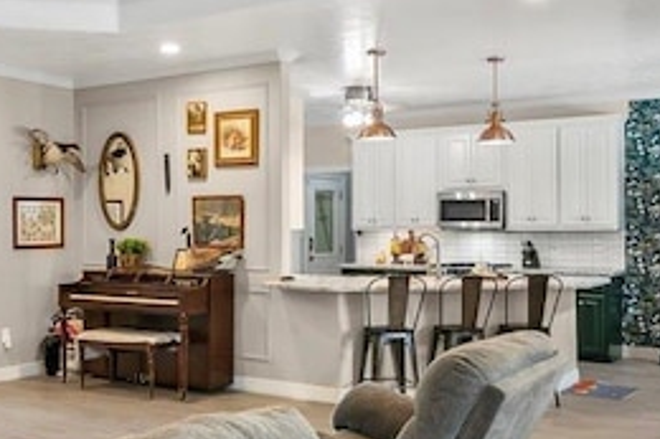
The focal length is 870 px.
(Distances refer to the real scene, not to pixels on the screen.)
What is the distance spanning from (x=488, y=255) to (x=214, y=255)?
380cm

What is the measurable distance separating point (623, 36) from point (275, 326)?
332 centimetres

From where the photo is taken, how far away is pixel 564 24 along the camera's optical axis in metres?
5.81

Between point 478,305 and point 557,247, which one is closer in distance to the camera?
point 478,305

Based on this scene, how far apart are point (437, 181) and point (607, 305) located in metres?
2.23

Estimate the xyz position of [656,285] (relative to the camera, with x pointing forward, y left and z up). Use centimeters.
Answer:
(876, -323, -66)

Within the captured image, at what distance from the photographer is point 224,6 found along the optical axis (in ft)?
17.5

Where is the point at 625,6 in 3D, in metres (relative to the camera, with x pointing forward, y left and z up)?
(5.37, -1.78, 1.29)

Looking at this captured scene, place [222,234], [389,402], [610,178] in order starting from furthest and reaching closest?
[610,178] → [222,234] → [389,402]

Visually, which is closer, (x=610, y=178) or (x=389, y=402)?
(x=389, y=402)

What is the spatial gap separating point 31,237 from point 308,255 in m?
4.03

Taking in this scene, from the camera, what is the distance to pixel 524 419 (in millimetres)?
2980

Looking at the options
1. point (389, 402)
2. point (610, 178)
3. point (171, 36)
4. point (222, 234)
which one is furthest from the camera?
point (610, 178)

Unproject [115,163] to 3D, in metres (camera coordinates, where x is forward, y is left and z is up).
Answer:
(7.70, 1.93, 0.50)

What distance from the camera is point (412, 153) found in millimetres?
9773

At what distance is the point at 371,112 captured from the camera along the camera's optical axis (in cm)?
695

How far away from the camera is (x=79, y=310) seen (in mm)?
7429

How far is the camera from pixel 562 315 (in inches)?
281

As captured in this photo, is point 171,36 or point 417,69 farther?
point 417,69

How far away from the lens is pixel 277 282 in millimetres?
6648

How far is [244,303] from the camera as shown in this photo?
7.00 m

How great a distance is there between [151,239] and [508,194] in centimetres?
387

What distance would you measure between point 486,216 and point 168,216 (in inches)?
139
